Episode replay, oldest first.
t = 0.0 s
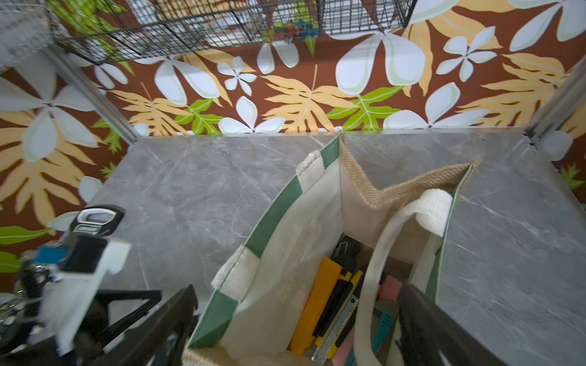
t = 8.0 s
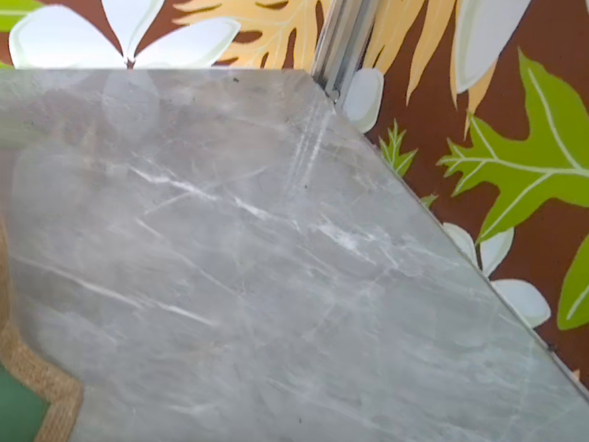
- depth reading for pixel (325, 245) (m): 0.30
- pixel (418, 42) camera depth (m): 0.46
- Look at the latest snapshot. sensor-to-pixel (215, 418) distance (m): 0.19
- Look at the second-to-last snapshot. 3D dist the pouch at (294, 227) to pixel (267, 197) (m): 0.24
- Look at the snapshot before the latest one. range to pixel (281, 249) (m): 0.24
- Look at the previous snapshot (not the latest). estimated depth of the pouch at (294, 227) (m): 0.26
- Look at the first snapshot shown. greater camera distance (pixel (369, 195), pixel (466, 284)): pixel (466, 284)
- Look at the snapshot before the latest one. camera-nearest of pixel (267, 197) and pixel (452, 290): pixel (452, 290)
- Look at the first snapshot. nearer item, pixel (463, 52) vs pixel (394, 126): pixel (463, 52)
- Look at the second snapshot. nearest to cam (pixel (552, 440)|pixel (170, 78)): pixel (552, 440)
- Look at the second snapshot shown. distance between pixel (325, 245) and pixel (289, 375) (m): 0.10
